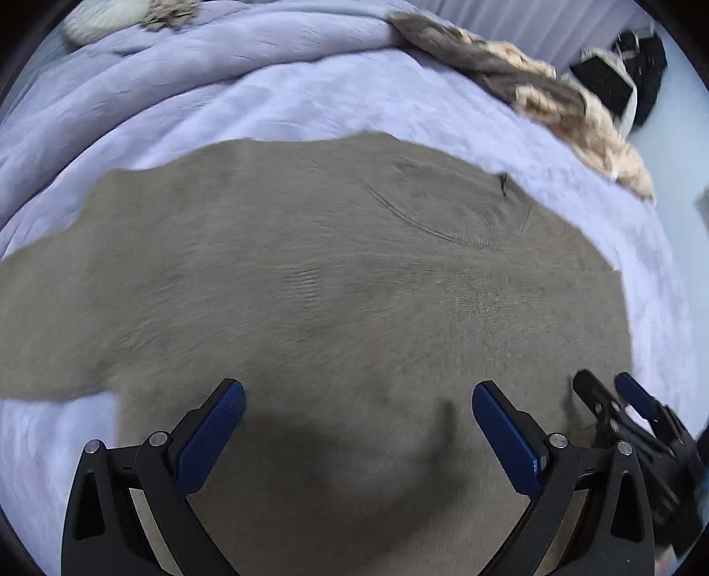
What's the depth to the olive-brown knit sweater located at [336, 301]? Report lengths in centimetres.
15.1 centimetres or so.
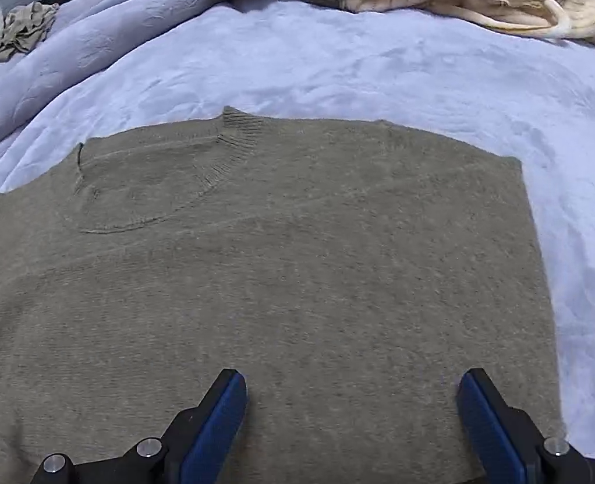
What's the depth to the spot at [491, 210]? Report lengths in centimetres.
16.3 centimetres or so.
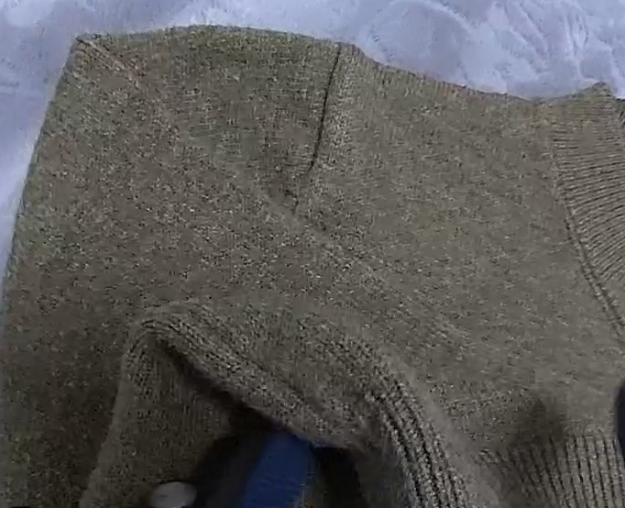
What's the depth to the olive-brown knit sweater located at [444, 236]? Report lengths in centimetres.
14.7 centimetres or so.
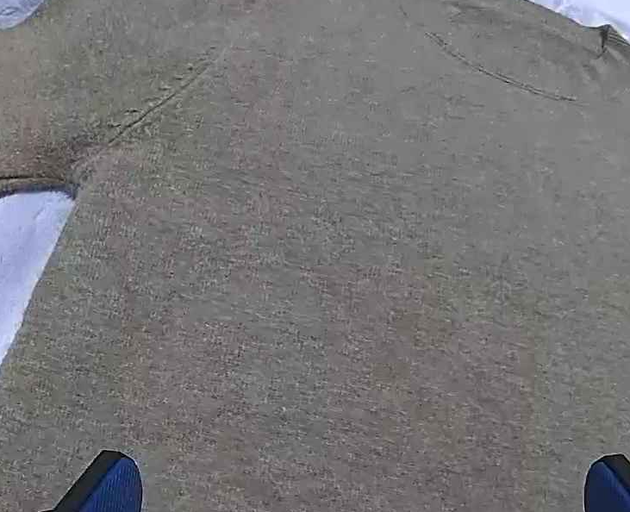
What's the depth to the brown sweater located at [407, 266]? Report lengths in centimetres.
20.9 centimetres or so.
